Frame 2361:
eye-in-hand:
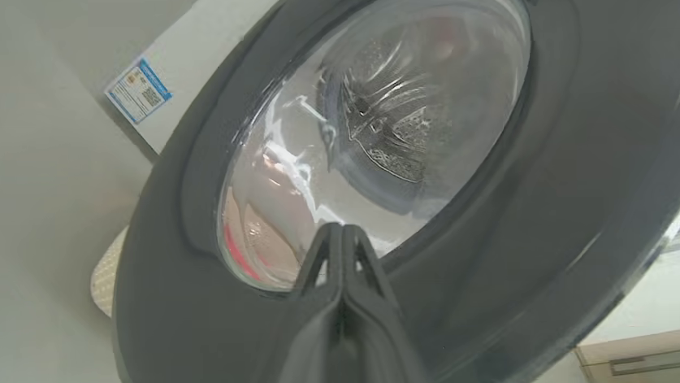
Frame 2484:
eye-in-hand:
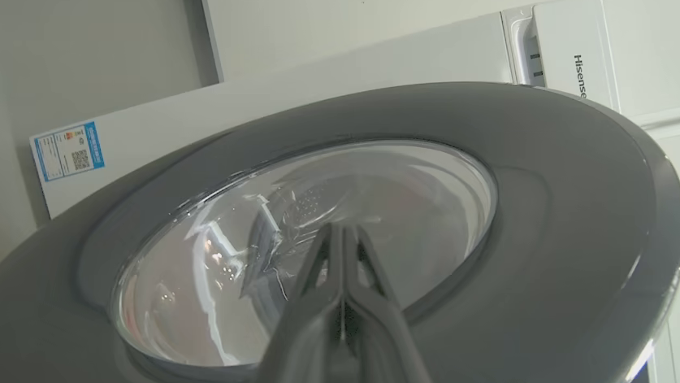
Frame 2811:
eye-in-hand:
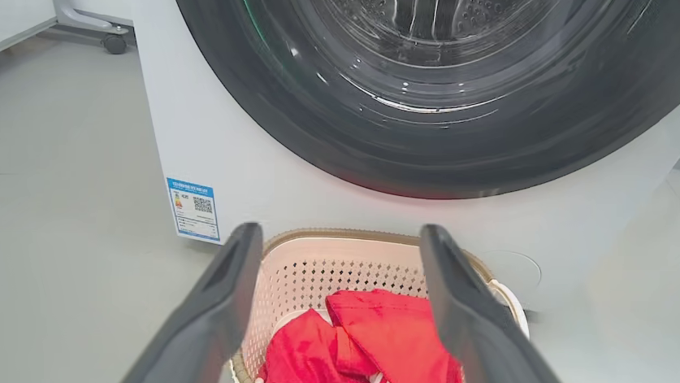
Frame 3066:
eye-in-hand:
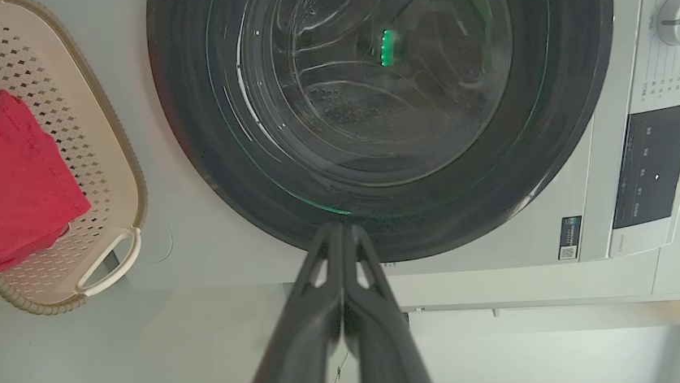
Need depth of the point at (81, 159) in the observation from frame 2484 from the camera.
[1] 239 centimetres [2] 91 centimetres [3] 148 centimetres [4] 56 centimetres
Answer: 4
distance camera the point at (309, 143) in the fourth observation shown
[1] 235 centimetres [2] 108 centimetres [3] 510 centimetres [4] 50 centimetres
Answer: 4
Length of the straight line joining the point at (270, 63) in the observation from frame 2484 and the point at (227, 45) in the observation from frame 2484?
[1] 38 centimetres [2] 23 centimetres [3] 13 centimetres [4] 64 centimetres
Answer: 3
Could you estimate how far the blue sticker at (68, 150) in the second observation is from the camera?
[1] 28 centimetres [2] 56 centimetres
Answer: 2
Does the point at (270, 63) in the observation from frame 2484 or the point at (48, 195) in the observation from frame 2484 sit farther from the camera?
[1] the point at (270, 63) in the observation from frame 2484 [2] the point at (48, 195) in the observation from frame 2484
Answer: 1
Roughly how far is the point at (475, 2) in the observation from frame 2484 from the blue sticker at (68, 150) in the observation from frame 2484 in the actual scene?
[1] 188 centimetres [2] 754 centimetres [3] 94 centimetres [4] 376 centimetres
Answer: 3
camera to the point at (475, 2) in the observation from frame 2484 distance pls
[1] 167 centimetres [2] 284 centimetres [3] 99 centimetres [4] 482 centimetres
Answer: 3
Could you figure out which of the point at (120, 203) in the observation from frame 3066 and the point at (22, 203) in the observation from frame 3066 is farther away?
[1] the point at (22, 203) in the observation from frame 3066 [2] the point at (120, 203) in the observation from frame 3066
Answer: 2
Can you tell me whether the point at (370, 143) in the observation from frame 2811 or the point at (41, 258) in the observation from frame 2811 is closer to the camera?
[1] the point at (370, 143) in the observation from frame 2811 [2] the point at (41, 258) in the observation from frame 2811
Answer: 1
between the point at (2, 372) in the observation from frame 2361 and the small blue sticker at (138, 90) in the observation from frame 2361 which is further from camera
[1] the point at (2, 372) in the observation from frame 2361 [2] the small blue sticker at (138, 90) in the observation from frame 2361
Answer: 2
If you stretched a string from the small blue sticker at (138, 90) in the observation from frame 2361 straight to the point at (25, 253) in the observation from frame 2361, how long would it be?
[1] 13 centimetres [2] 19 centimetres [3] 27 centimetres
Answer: 3
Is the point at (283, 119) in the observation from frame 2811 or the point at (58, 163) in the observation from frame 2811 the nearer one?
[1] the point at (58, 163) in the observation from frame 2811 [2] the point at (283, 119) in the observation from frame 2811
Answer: 2
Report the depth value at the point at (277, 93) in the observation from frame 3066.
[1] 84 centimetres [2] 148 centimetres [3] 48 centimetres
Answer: 3
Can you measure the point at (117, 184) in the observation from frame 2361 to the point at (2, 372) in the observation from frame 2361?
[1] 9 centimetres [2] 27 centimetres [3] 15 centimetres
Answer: 2
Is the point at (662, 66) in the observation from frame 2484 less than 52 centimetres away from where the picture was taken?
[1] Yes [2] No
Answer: 2
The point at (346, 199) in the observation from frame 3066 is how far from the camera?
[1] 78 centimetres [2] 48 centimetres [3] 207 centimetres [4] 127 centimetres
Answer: 2
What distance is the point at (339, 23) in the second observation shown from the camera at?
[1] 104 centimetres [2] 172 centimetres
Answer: 1
